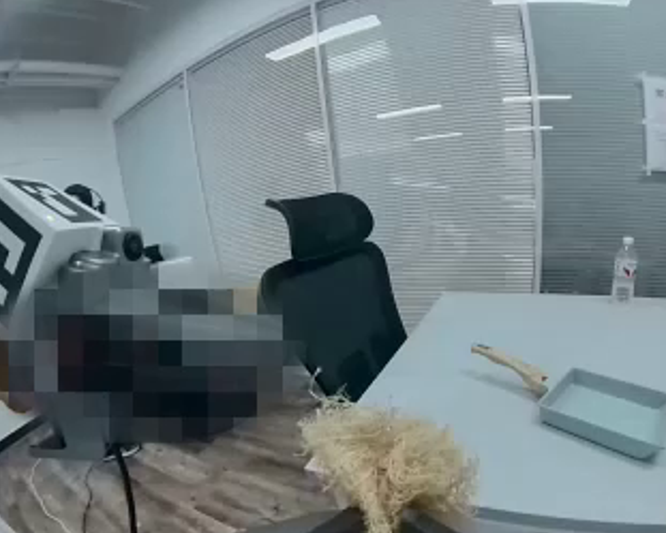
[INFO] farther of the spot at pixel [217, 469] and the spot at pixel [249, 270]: the spot at pixel [249, 270]
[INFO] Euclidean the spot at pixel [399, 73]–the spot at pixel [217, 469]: 7ft
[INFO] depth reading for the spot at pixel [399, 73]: 5ft
